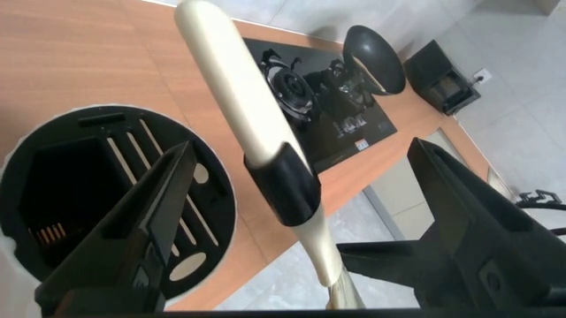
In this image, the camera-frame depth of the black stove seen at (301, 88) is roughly 29 in.
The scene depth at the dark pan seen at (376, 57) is 47 in.
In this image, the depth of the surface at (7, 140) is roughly 13 in.
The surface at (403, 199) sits 91 in from the camera.
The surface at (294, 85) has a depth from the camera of 29 in.
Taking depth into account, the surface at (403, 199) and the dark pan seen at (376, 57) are 58 in apart.
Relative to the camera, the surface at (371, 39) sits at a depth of 46 in.
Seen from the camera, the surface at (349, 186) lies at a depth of 32 in.
